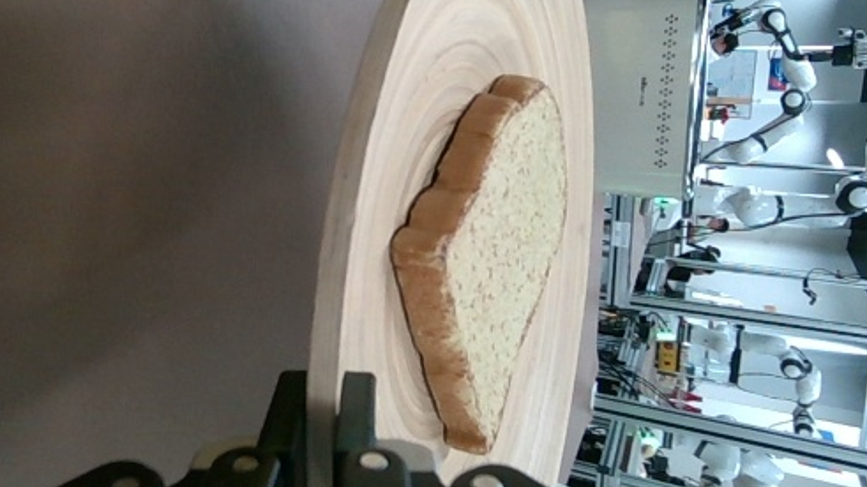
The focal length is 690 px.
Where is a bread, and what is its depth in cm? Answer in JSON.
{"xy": [474, 251], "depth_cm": 22.0}
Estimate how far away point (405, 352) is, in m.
0.216
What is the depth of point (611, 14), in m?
0.761
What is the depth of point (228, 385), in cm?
30.9
